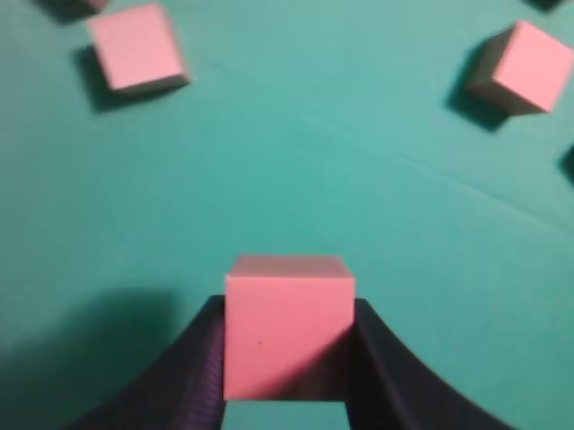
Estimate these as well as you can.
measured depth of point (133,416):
2.6 inches
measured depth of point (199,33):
8.5 inches
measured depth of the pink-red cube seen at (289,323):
4.0 inches
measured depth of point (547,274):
9.7 inches
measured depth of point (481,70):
8.7 inches
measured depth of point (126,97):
8.4 inches
